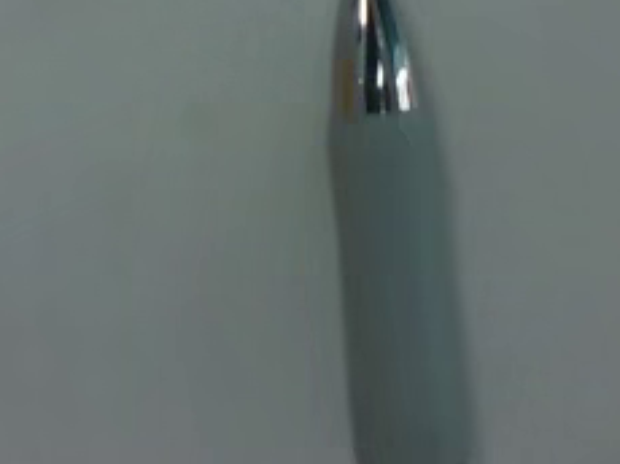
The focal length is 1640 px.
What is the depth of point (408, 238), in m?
0.181
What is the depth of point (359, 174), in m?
0.182
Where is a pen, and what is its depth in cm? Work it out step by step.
Position in the image: (386, 147)
Edges: (345, 340), (460, 331)
Apparent span = sqrt((460 - 345)^2 + (340 - 331)^2) = 115 px
Real span ≈ 1.3 cm
Distance from the camera = focal length * real span / apparent span = 1640 * 1.3 / 115 = 18.5 cm
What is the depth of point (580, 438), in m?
0.183
